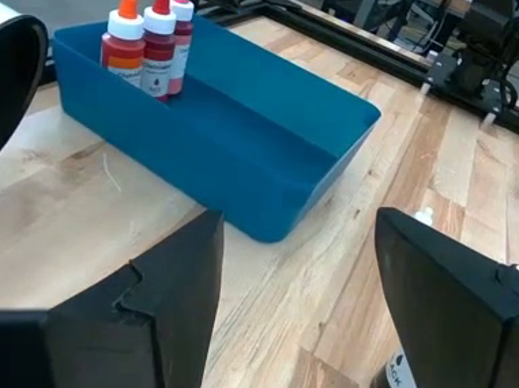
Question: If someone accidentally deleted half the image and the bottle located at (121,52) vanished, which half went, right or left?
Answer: left

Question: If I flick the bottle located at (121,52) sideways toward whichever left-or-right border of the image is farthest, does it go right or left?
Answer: right

